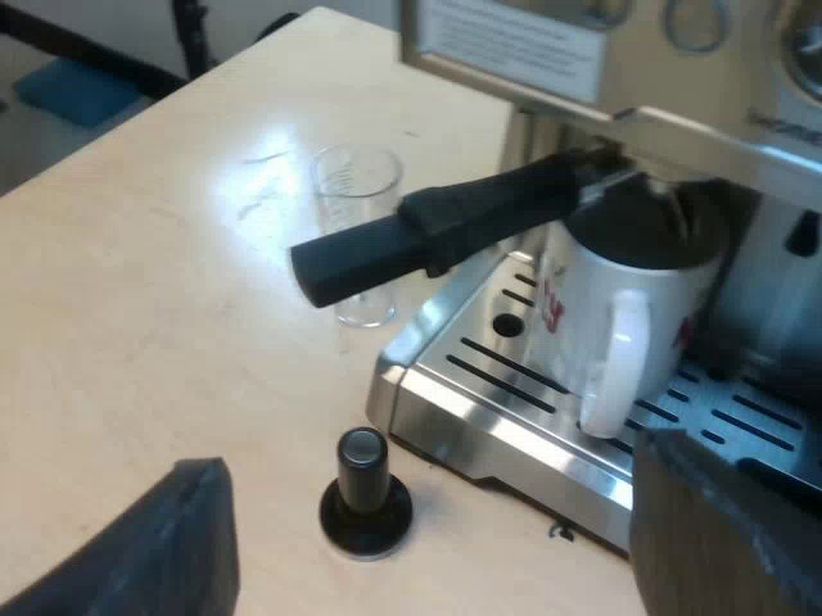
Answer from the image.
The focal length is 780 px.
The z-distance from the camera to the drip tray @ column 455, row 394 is 409 millimetres.
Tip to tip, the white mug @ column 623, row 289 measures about 111 millimetres.
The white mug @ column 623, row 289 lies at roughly 346 millimetres from the camera.
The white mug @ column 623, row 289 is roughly 77 millimetres across.
